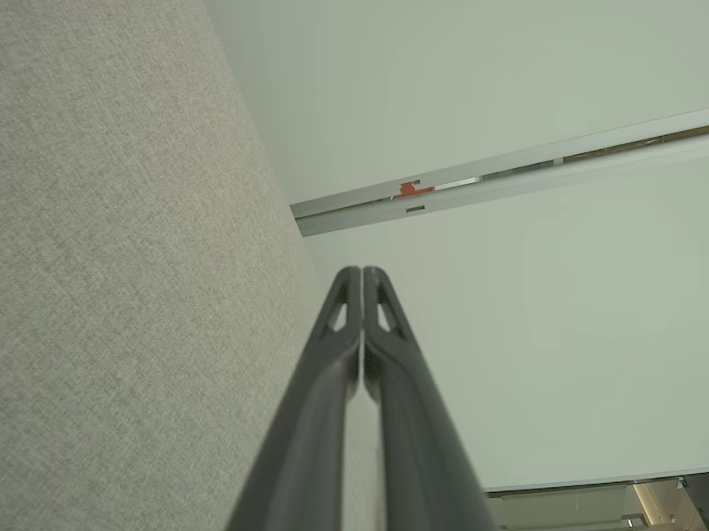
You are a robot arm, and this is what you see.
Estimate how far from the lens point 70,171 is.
About 17.7 cm from the camera.

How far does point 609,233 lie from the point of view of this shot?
It's about 74.5 cm away.

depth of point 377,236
80.3 cm, roughly.

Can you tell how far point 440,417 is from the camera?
Roughly 6.4 cm from the viewpoint.

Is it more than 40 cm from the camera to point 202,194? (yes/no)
no

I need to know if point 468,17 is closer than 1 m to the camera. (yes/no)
yes

